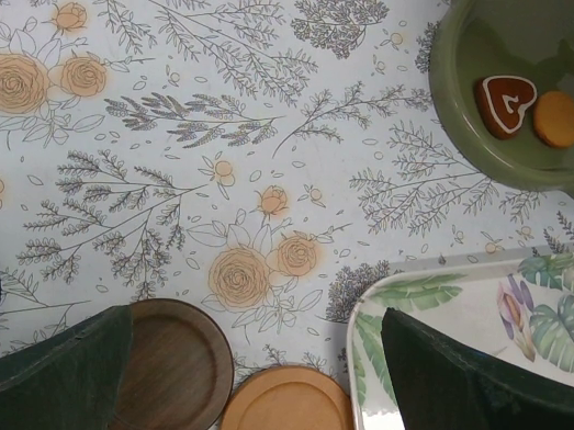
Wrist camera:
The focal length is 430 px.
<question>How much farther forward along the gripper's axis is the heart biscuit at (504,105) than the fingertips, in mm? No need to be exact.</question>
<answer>206 millimeters</answer>
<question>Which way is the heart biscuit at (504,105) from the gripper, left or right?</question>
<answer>Right</answer>
